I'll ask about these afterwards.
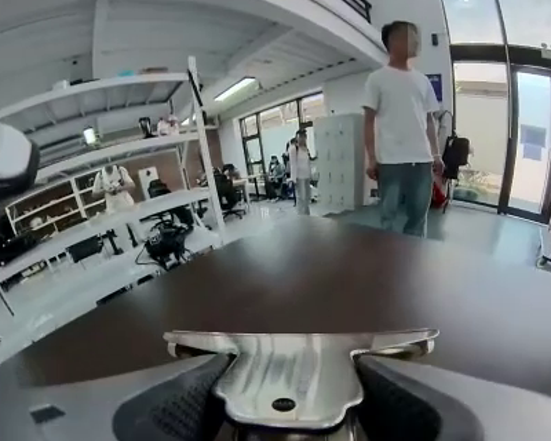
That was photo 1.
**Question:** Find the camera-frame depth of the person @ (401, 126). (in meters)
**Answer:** 1.12 m

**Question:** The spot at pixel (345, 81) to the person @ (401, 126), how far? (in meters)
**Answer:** 3.34 m

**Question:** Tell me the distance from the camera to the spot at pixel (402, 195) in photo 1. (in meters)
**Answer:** 1.26 m

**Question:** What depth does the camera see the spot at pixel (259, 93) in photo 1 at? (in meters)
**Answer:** 5.08 m

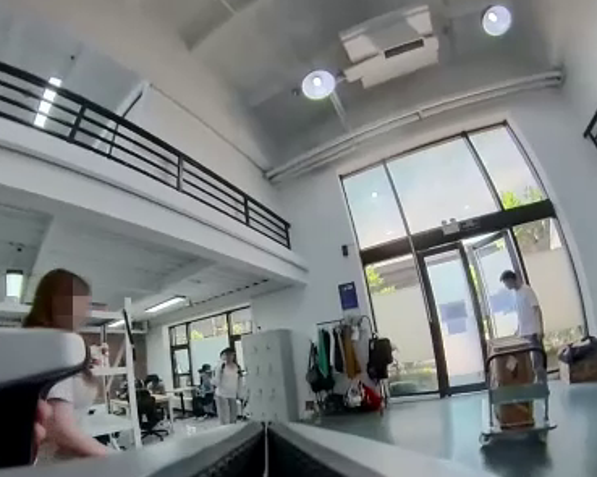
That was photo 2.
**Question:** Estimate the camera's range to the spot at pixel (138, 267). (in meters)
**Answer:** 3.13 m

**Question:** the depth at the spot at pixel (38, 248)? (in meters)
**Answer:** 1.92 m

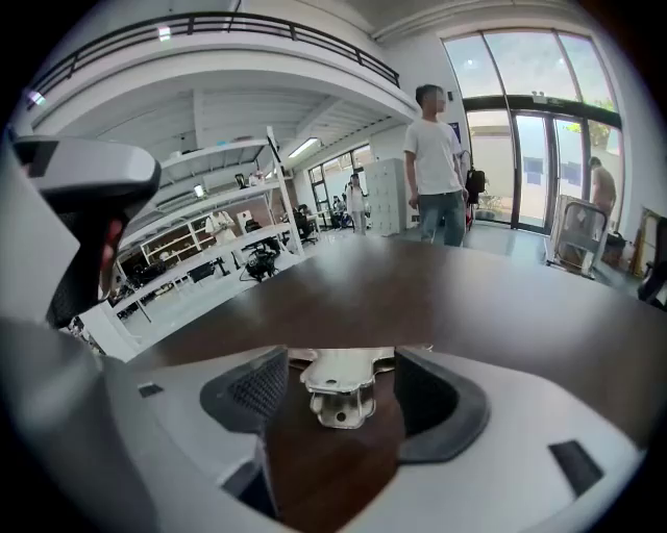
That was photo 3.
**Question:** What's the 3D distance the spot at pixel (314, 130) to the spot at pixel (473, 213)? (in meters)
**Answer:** 4.03 m

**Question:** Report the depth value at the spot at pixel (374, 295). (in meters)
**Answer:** 0.26 m

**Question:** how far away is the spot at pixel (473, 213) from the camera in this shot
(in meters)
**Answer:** 2.63 m

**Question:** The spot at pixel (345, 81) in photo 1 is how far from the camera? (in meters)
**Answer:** 3.64 m

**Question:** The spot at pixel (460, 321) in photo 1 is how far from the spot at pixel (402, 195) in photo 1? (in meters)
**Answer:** 1.31 m

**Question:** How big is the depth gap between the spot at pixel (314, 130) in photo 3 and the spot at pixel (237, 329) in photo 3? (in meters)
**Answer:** 2.69 m

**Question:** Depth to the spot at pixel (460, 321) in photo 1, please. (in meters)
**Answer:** 0.16 m

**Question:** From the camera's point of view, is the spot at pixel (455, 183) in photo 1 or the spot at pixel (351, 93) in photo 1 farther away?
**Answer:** The spot at pixel (351, 93) in photo 1

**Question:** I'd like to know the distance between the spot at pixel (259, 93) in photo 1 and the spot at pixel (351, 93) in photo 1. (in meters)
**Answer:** 2.49 m

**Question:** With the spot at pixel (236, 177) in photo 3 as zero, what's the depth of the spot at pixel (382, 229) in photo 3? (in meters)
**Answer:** 2.78 m

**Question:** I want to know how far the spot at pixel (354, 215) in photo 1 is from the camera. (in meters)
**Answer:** 3.42 m

